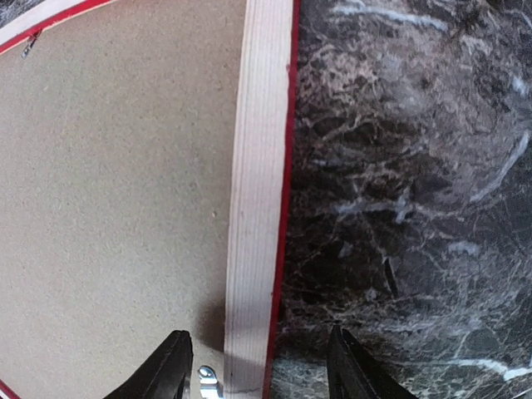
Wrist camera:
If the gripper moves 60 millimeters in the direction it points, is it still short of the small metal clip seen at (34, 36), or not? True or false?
True.
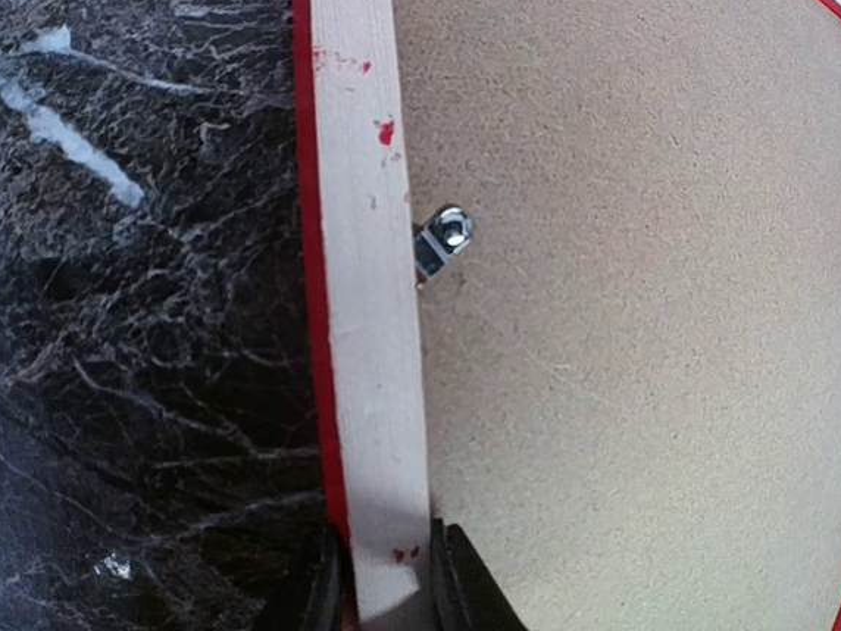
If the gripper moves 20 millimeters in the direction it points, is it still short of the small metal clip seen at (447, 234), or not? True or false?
True.
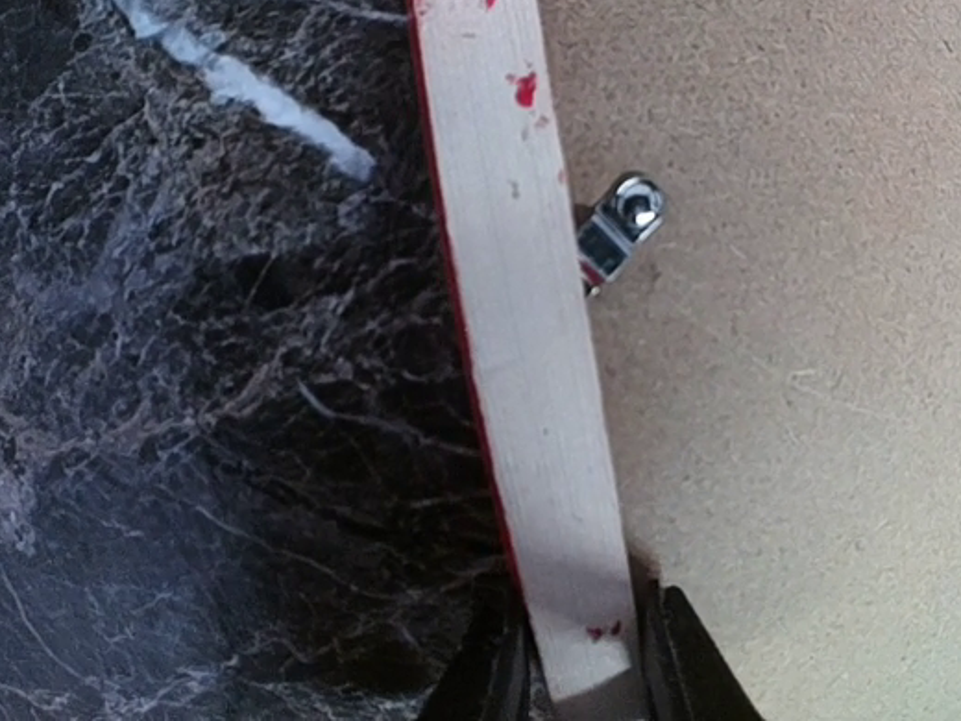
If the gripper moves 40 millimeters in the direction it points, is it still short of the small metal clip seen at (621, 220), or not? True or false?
False.
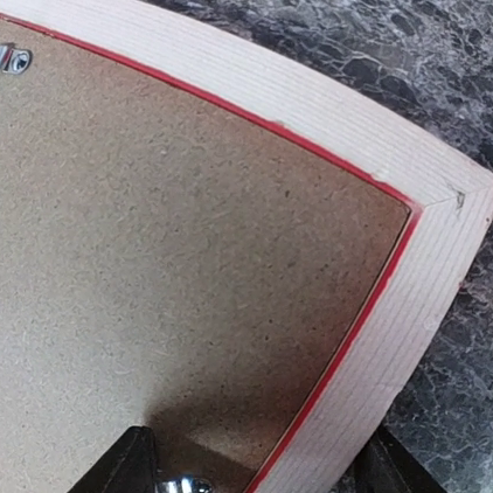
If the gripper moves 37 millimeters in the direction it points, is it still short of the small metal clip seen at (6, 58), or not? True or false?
True.
